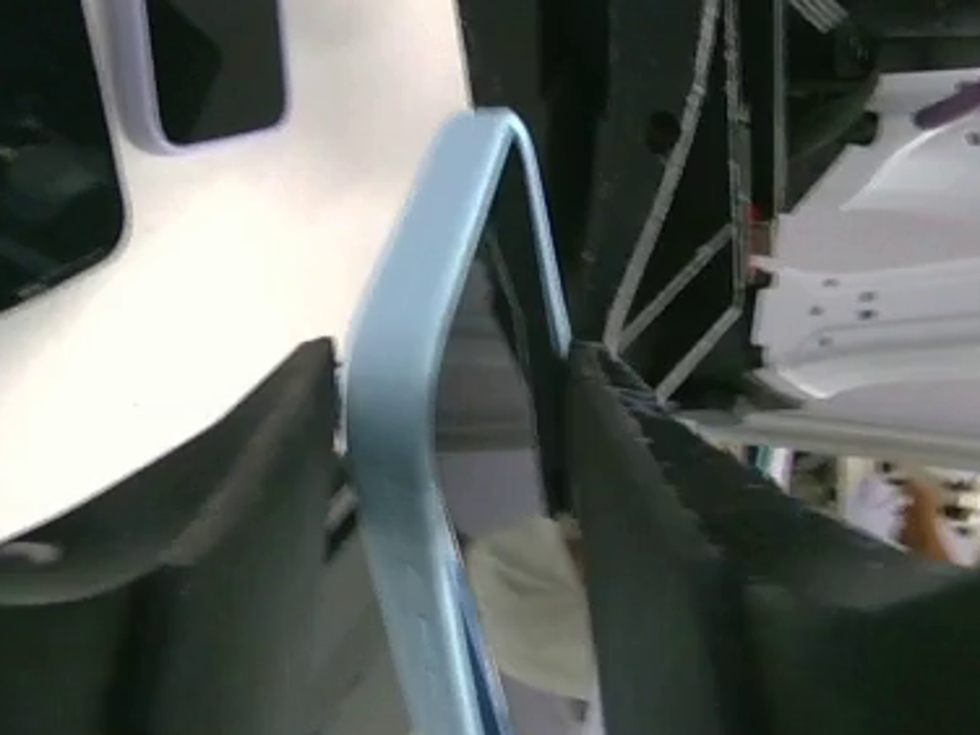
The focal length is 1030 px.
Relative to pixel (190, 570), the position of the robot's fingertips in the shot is higher.
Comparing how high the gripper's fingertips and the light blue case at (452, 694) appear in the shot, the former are higher.
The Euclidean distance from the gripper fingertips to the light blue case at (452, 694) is 51 millimeters.
